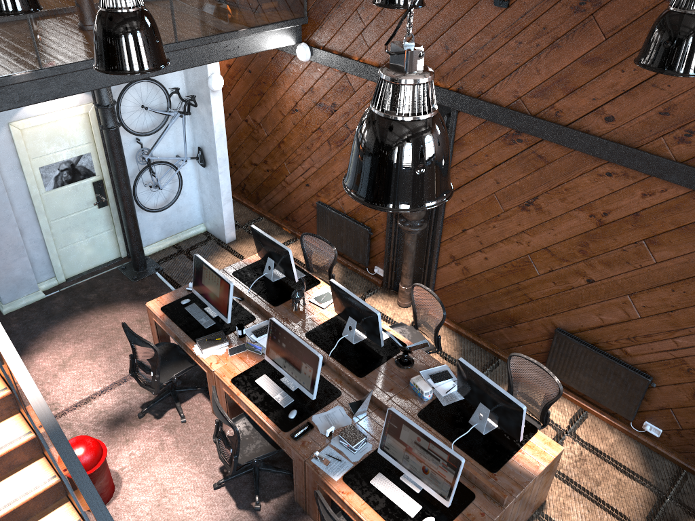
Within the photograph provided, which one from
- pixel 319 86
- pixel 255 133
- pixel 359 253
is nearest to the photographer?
pixel 319 86

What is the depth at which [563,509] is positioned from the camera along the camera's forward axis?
5.47 m

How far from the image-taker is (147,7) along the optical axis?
5.80m

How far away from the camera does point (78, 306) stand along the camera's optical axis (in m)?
7.66

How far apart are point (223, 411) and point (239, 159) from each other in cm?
546

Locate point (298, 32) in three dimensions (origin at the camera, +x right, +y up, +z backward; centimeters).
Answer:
(-60, 279, -735)

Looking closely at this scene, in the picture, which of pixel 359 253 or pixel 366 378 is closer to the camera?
pixel 366 378

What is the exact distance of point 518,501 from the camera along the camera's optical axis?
15.8ft

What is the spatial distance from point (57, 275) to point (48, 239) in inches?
21.8

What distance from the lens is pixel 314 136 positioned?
800 centimetres

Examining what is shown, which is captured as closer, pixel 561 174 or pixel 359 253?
pixel 561 174

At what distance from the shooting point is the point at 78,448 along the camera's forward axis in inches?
199

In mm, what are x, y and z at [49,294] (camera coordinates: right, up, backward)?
(-3870, -446, -7826)

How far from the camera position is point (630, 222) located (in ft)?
17.5

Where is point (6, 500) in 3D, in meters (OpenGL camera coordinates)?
(-2.22, -1.57, -3.93)

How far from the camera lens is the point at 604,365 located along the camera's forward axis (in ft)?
19.8

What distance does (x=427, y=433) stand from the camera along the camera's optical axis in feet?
14.8

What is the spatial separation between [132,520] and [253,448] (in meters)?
1.21

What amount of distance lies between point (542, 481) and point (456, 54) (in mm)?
4034

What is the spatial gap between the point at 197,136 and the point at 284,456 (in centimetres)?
459

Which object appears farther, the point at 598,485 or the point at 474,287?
the point at 474,287

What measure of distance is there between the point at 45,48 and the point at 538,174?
4.65 meters

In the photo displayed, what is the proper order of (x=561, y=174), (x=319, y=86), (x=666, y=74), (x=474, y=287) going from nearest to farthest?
(x=666, y=74), (x=561, y=174), (x=474, y=287), (x=319, y=86)
